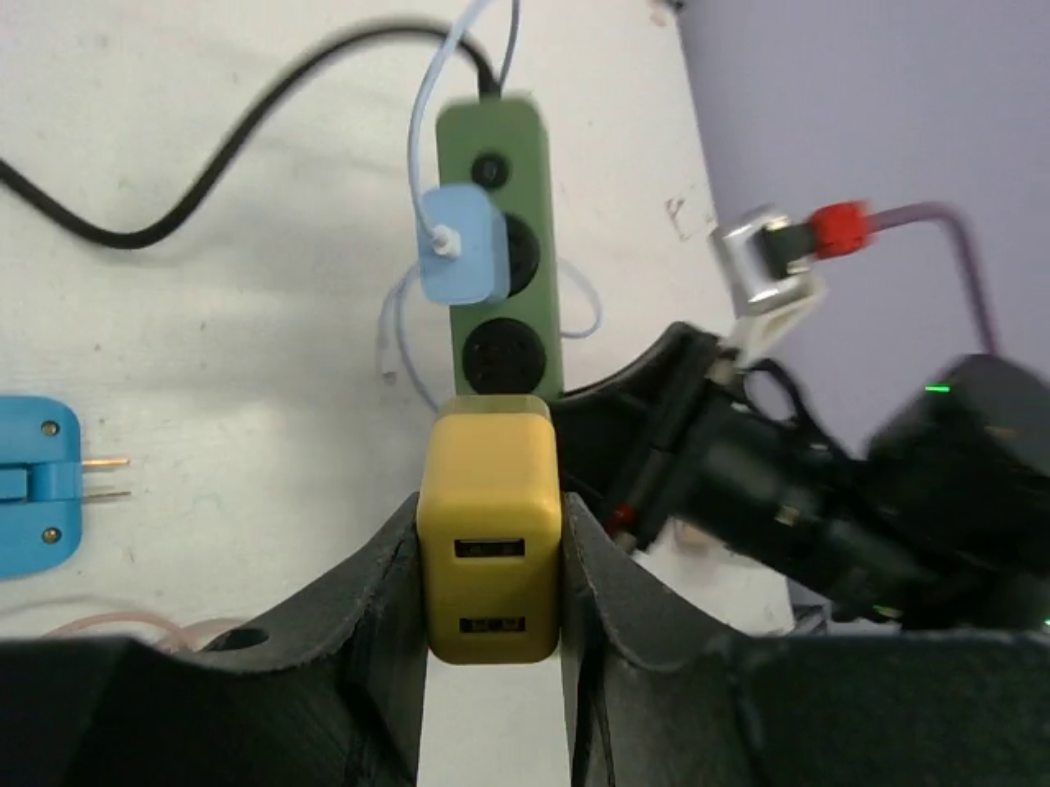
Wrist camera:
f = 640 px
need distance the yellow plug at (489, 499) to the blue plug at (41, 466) 21.2 centimeters.
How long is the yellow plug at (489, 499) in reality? 5.4 centimeters.
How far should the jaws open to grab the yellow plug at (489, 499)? 2.5 centimeters.
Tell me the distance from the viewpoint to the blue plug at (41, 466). 23.3 centimeters.
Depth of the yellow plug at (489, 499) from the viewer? 11.2 centimeters.
